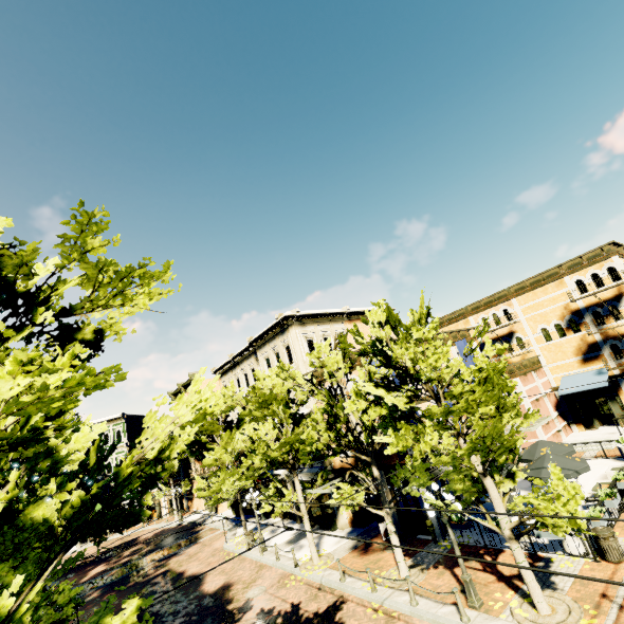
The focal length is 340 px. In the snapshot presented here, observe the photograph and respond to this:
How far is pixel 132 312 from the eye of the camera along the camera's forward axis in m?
5.36

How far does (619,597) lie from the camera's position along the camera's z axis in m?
9.47

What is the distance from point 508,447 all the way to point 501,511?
206cm

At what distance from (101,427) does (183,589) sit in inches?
854

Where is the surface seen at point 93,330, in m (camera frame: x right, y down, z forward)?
(-3.26, 0.29, 5.05)

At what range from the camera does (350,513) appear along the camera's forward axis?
20884 mm

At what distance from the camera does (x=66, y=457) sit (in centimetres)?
364

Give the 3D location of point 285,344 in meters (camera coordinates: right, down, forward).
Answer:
(-2.02, 2.48, 25.21)

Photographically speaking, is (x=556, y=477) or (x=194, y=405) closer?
(x=194, y=405)

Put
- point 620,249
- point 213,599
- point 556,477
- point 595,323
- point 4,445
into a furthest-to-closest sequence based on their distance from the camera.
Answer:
point 620,249, point 595,323, point 213,599, point 556,477, point 4,445

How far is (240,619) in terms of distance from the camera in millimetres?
14364

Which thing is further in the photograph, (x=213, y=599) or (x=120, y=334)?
(x=213, y=599)

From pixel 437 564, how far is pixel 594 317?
2093cm

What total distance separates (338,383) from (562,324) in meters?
20.6

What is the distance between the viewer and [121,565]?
2784 cm

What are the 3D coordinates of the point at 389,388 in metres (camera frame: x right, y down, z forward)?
(2.65, 2.66, 11.54)

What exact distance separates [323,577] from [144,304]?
16303 mm

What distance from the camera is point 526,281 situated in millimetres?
27560

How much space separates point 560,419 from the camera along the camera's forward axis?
25.2m

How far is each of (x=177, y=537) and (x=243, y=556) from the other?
1400cm

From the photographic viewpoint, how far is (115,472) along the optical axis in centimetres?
384

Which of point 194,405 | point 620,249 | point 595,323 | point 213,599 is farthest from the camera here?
point 620,249

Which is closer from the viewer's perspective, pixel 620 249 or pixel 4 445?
pixel 4 445
